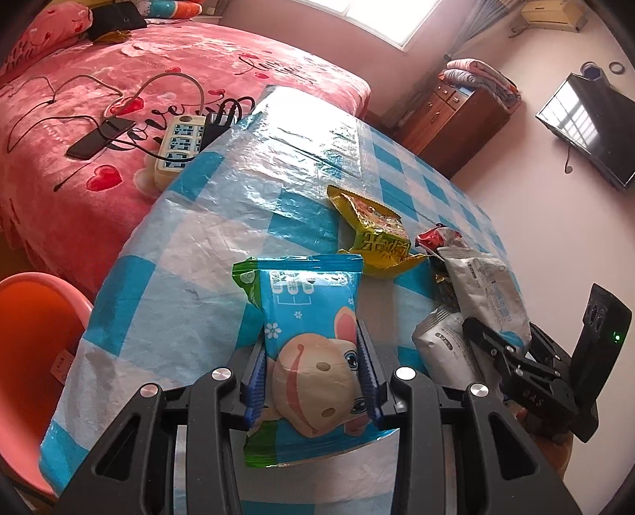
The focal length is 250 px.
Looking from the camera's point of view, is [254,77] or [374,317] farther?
[254,77]

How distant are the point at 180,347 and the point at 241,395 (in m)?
0.056

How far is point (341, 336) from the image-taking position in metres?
0.101

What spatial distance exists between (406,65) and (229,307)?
264.2cm

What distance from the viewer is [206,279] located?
13.1cm

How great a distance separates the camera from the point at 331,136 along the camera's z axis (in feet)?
1.019

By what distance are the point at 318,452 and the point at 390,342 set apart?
10.5 cm

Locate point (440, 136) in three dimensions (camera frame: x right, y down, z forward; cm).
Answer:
(78.8, -77.9, 132.6)

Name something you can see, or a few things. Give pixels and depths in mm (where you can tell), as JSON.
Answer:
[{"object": "checked table", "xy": [218, 223], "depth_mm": 155}, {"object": "red wrapper", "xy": [437, 237], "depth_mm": 250}, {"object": "orange chair", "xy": [28, 340]}, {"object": "power strip", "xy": [178, 146], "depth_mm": 281}, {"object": "pink bed", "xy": [108, 97]}]

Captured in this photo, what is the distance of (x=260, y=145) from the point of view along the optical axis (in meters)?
0.223

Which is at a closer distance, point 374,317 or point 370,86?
point 374,317

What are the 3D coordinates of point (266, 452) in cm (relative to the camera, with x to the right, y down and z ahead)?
(-2.1, 7.9, 7.7)

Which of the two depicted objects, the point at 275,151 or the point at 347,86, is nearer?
the point at 275,151

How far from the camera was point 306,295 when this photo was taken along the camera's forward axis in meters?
0.105

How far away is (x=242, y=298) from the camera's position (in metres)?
0.136

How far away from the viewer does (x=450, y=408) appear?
6.1cm

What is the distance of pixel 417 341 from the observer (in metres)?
0.166

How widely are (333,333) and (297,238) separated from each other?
0.095 meters
